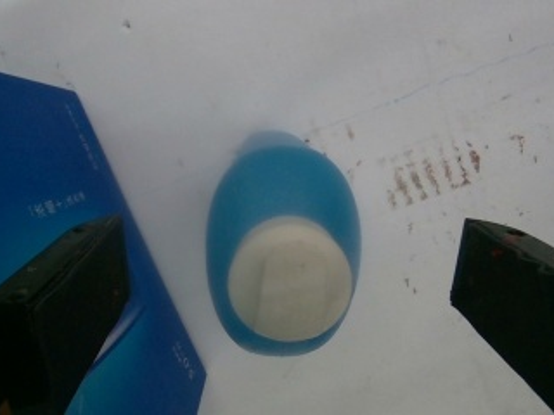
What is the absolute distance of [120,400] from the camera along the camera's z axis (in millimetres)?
187

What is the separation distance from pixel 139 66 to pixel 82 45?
42 millimetres

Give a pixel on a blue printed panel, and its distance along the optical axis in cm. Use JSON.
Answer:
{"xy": [14, 173], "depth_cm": 16.6}

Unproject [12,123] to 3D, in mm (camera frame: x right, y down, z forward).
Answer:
(-131, -42, 177)

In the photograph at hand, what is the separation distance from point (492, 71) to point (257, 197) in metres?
0.245

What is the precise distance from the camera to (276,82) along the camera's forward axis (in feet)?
0.871

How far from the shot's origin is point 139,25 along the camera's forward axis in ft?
0.823

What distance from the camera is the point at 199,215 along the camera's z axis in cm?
28.1

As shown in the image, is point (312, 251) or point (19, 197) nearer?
point (312, 251)

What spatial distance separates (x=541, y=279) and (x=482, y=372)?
310mm

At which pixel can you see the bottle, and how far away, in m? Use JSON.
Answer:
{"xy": [283, 185], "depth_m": 0.116}

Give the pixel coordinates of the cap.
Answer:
[288, 277]

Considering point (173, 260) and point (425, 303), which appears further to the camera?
point (425, 303)

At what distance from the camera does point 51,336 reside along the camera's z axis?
6.2cm

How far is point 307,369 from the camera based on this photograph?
0.315 meters

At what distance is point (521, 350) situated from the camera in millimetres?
78

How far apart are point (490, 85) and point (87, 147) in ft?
0.939

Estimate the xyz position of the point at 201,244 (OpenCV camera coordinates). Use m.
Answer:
(-0.058, 0.029, 0.286)

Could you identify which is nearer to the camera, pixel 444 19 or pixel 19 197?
pixel 19 197

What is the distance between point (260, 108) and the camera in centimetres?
26.8
